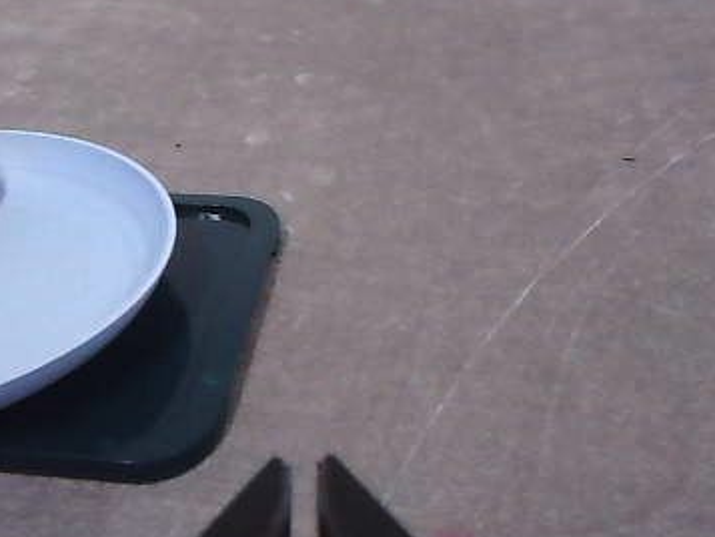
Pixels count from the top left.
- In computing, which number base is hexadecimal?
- Base 16
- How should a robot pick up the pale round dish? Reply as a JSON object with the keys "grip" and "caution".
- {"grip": "pinch the rim gently", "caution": "keep it level in case something is inside"}
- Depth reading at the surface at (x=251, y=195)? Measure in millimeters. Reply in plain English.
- The distance from the camera to the surface at (x=251, y=195) is 422 mm.
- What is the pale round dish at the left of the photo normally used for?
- It is normally used for holding or serving food.
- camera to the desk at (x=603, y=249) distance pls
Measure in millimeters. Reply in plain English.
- The range from the camera to the desk at (x=603, y=249) is 390 mm.
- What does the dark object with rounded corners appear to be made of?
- Smooth, shiny plastic
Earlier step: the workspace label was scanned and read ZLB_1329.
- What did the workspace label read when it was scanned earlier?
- The workspace label read ZLB_1329.
